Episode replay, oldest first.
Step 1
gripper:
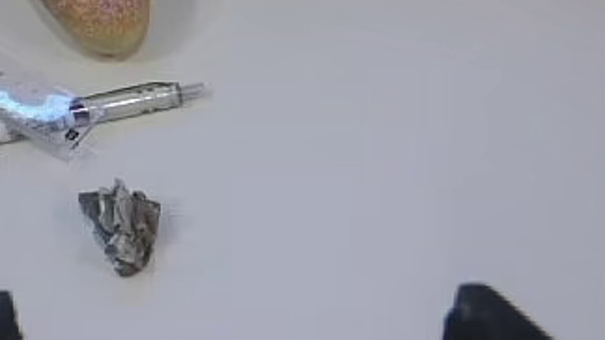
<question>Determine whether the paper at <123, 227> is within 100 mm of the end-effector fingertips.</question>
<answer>No.</answer>
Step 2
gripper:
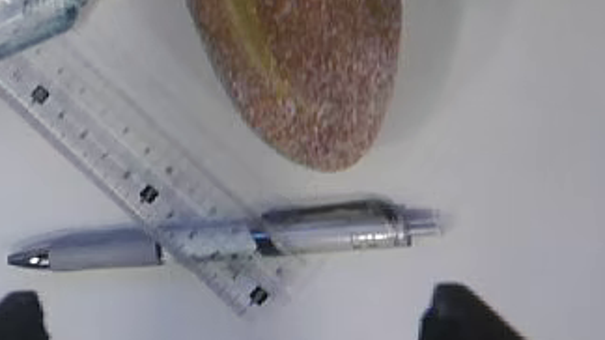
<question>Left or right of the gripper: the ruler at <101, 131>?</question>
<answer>Left.</answer>
